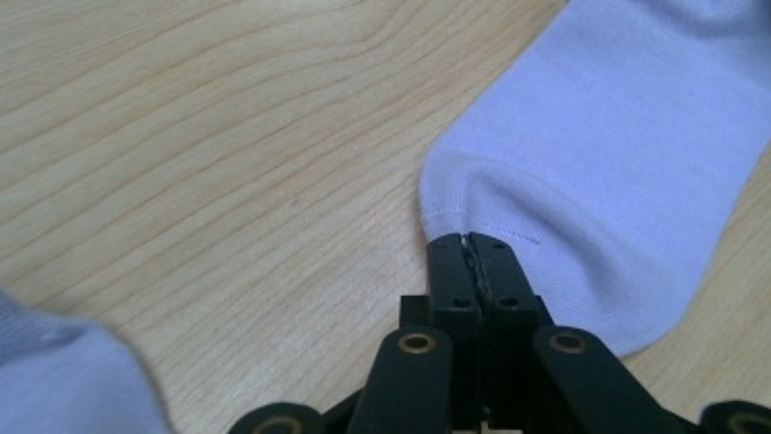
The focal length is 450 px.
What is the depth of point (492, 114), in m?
0.136
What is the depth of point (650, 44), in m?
0.148
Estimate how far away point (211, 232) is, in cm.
11.7
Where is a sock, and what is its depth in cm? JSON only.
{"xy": [592, 164], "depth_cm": 13.4}
